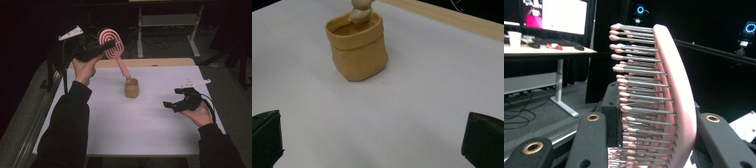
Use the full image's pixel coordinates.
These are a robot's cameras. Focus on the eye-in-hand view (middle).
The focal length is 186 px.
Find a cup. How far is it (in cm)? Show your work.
Location: (356, 45)
Opposite edges: (331, 50), (383, 42)
Size in the image = √((383 − 331)² + (50 − 42)²) = 53 px
Real size ≈ 7.2 cm
Depth = focal length × real size ÷ size in the image = 186 × 7.2 ÷ 53 = 25.3 cm
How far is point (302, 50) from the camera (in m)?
0.357
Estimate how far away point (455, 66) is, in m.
0.276
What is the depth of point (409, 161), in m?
0.194
